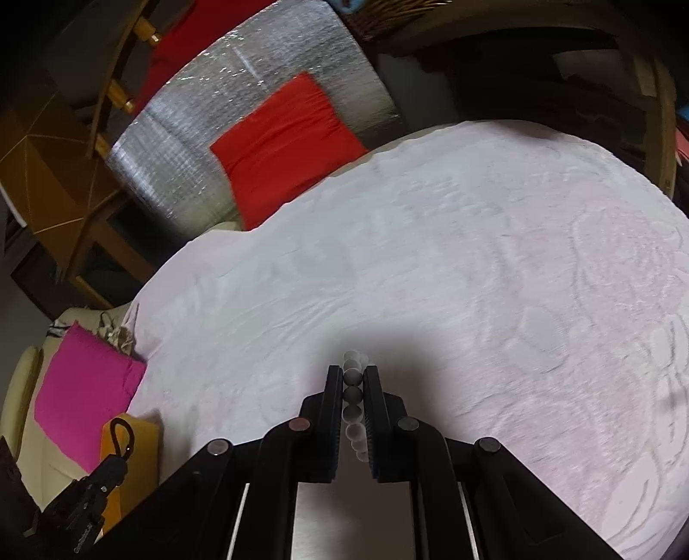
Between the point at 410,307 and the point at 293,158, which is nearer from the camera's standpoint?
the point at 410,307

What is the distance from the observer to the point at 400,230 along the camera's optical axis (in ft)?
0.908

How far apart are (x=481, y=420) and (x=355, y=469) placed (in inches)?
3.41

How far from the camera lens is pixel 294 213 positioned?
477mm

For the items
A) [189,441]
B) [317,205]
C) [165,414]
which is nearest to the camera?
[189,441]

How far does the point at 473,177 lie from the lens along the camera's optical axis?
0.887 feet

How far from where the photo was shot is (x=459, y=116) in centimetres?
73.7

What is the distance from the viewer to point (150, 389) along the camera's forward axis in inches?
15.70

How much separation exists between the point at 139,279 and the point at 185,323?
1.910ft

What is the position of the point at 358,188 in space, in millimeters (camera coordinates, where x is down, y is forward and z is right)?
(-184, 398, 16)

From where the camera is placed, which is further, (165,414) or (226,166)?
(226,166)

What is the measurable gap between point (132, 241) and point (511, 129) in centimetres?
118.3

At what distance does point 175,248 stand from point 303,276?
0.949 m

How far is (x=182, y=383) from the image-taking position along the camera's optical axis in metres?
0.339

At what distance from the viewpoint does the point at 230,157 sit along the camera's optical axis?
692 mm

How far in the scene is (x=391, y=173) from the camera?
37.5 cm

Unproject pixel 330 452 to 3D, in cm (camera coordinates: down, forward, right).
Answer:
(4.4, 6.9, -0.5)

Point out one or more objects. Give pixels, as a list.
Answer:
- white bead bracelet [353,413]
